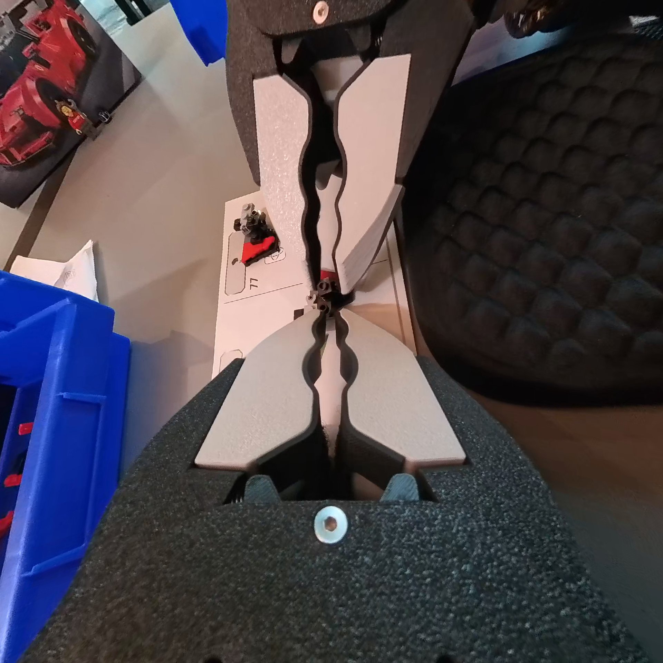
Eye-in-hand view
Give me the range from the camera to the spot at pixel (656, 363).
0.09 meters
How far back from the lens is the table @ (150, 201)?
0.27 meters
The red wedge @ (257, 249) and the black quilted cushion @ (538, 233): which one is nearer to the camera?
The black quilted cushion
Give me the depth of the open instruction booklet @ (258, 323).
0.18 meters
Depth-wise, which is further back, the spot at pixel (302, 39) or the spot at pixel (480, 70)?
The spot at pixel (480, 70)
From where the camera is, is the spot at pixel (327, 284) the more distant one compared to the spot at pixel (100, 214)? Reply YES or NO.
NO
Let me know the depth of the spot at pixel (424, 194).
0.15 meters
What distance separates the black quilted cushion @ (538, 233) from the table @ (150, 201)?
0.32 meters
